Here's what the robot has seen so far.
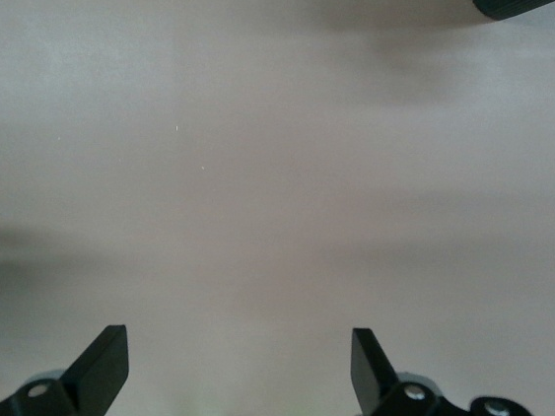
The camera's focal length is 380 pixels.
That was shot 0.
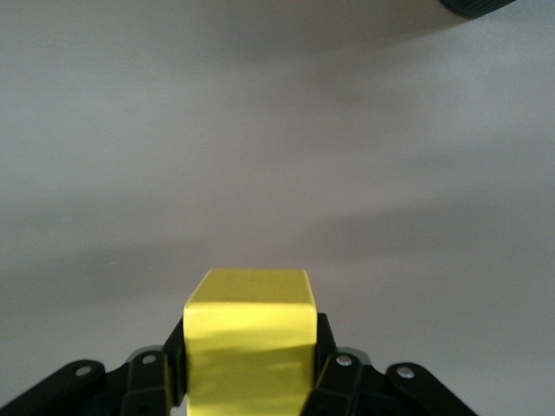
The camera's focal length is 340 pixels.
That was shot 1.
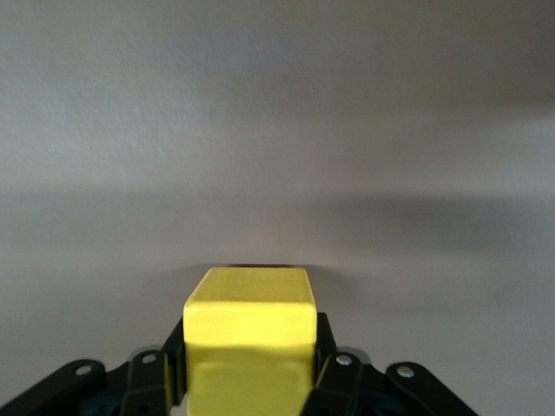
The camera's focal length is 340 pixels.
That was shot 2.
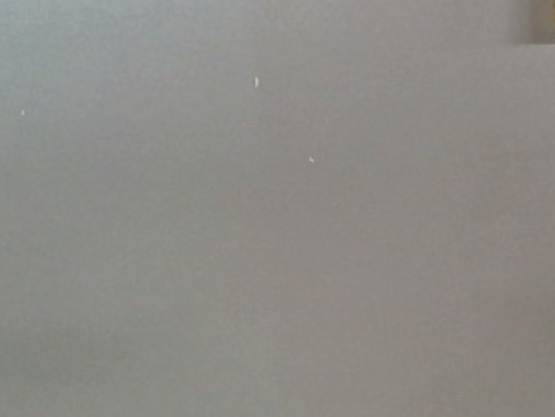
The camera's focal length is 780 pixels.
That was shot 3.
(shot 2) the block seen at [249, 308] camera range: 12.4 cm
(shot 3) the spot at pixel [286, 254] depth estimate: 58.5 cm
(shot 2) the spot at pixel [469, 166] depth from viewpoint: 17.1 cm
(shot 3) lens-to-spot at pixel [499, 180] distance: 54.4 cm
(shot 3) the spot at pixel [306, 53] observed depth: 55.2 cm
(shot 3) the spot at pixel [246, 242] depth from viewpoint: 58.9 cm
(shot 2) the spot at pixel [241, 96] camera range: 16.8 cm
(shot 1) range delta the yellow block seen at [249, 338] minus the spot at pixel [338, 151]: -23.4 cm
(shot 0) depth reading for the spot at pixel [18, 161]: 54.7 cm
